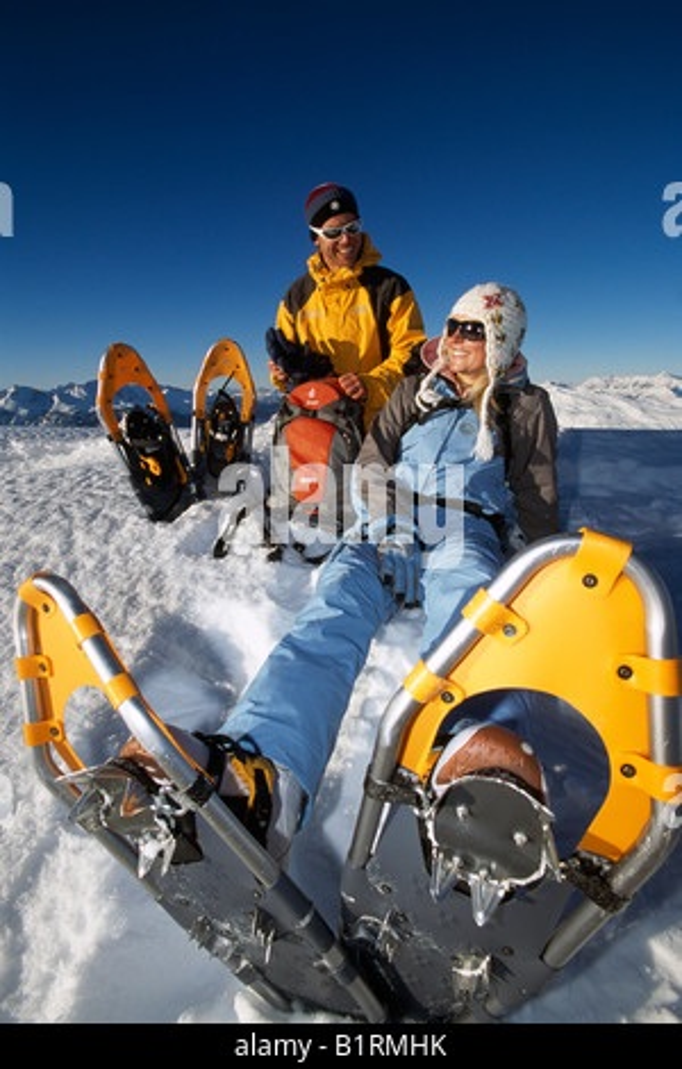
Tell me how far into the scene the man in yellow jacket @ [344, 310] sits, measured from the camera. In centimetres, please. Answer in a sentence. The man in yellow jacket @ [344, 310] is at a depth of 184.2 cm.
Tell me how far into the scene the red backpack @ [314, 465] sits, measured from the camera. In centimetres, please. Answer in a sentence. The red backpack @ [314, 465] is at a depth of 160.8 cm.
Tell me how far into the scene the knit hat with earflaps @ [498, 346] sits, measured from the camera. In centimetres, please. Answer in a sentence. The knit hat with earflaps @ [498, 346] is at a depth of 126.3 cm.
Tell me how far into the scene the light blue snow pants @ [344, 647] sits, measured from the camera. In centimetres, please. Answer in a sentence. The light blue snow pants @ [344, 647] is at a depth of 101.4 cm.
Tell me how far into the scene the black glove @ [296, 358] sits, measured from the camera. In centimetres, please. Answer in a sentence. The black glove @ [296, 358] is at a depth of 181.3 cm.
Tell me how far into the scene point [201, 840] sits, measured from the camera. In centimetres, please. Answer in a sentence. Point [201, 840] is at a depth of 75.2 cm.
